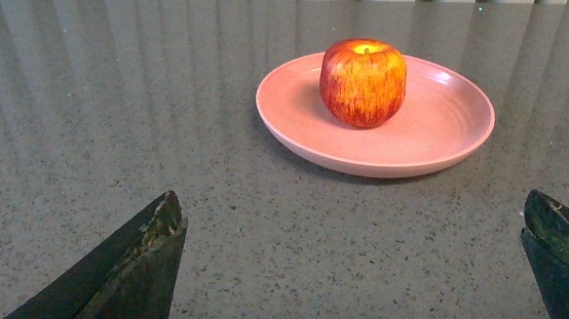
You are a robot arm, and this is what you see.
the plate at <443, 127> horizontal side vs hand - right
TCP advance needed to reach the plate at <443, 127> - 8.2 inches
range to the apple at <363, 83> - 12.0 inches
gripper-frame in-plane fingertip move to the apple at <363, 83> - right by 1.2 inches; down by 2.6 inches
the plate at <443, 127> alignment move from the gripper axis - right by 4.0 inches; down by 4.4 inches
